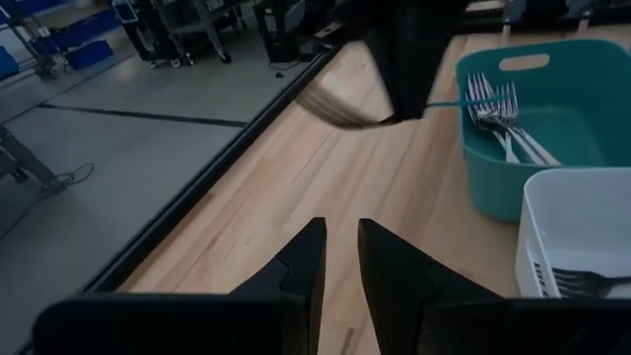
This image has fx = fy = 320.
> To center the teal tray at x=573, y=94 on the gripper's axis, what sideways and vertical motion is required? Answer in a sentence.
Move the gripper 0.284 meters to the right and 0.025 meters up.
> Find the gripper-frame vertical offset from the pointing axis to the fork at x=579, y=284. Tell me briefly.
Looks like 0.095 meters down.
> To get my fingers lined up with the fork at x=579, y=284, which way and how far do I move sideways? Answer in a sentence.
My estimate is 0.181 meters to the right.
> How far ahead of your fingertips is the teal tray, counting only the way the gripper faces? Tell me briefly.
0.281 meters along the approach axis.
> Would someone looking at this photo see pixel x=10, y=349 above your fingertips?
No.
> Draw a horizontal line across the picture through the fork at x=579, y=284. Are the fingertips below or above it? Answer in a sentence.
The fingertips appear above the fork at x=579, y=284 in the picture.
